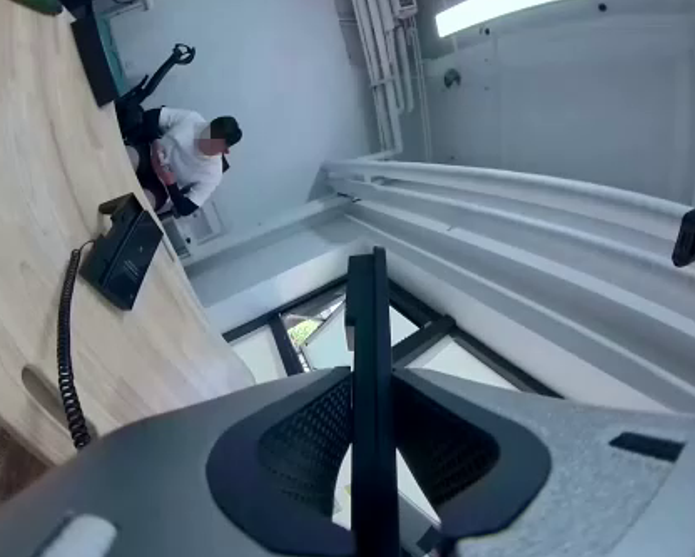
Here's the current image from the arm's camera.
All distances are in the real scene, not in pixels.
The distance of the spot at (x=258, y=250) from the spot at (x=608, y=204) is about 251 cm.
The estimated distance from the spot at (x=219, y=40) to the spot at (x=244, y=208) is 169 cm.
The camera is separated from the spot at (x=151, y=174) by 117 cm.
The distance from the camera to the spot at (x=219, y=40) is 166 cm.
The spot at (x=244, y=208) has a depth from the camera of 249 cm.
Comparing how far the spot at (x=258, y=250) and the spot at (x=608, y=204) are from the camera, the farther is the spot at (x=258, y=250).
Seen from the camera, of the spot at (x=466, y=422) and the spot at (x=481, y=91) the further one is the spot at (x=481, y=91).
